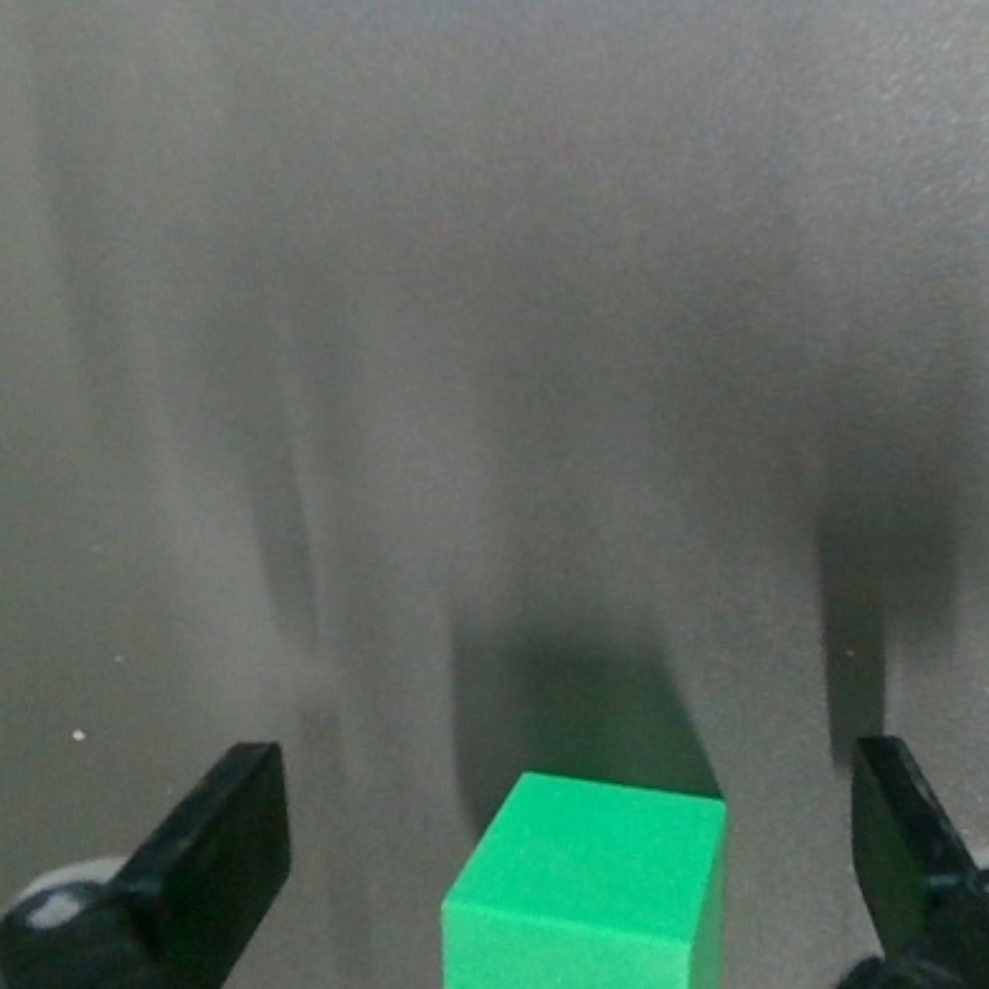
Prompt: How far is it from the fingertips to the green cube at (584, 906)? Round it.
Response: 3 centimetres from the fingertips.

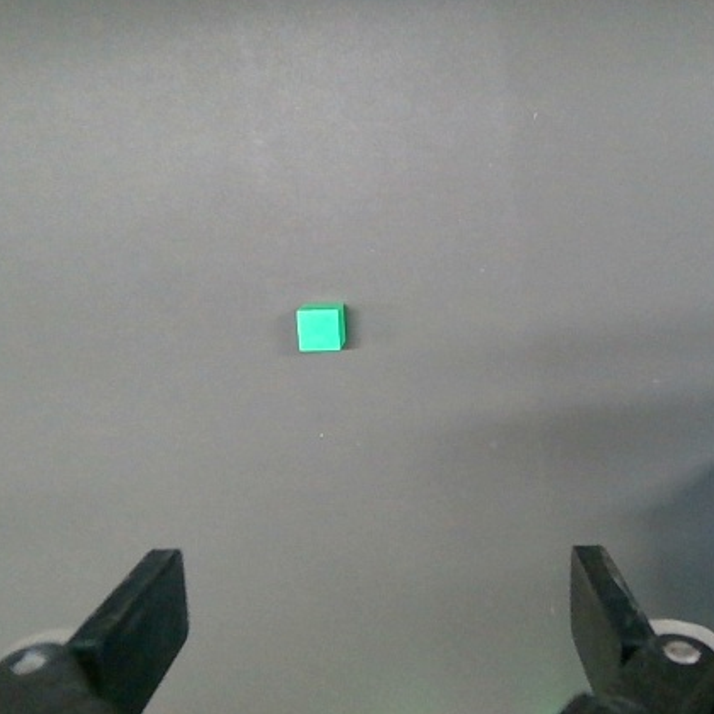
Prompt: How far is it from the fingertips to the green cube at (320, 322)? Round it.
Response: 41 centimetres from the fingertips.

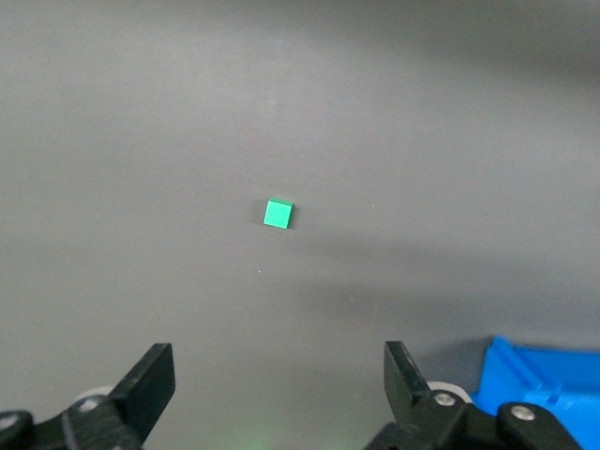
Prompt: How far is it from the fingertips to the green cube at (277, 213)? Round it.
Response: 39 centimetres from the fingertips.

